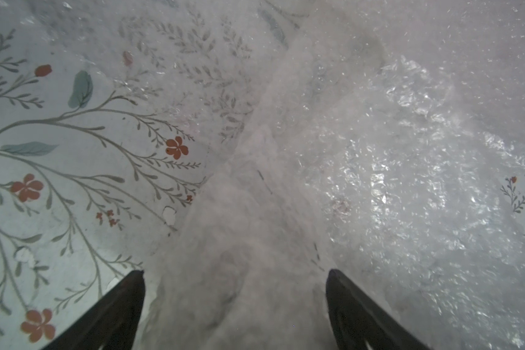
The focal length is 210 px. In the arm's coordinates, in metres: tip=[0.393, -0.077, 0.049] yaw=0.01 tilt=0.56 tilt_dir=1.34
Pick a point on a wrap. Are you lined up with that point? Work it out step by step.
Wrap: pixel (407, 173)
Going straight down, the gripper lands at: (233, 250)
Error right in the image ≈ 0.132 m
Error up in the image ≈ 0.048 m
Image right, in the arm's axes = (cos(yaw), sin(yaw)) = (cos(0.01), sin(0.01)) = (1.000, 0.010)
Image up, in the arm's axes = (-sin(yaw), cos(yaw)) = (-0.010, 1.000)
Move = error right × image right + error up × image up = 0.132 × (1.000, 0.010) + 0.048 × (-0.010, 1.000) = (0.132, 0.049) m
Target = tip + move = (0.393, -0.077) + (0.132, 0.049) = (0.525, -0.028) m
Length of the move = √(0.132² + 0.049²) = 0.141 m
Lined up (within 0.02 m)? 0.141 ≥ 0.02, so no
